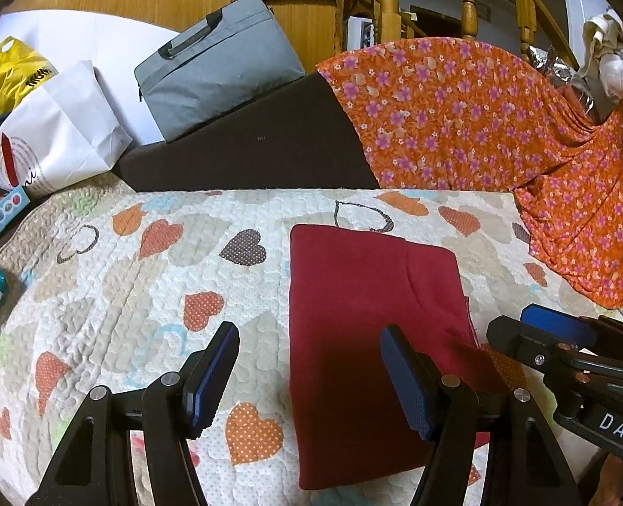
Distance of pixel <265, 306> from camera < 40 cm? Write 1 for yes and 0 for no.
1

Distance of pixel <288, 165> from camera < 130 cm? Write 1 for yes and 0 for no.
1

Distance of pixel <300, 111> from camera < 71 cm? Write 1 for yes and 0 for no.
1

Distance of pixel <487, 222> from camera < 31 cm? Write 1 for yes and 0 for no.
0

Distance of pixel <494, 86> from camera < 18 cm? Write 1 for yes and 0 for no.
0

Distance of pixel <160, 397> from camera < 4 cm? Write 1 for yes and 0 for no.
0

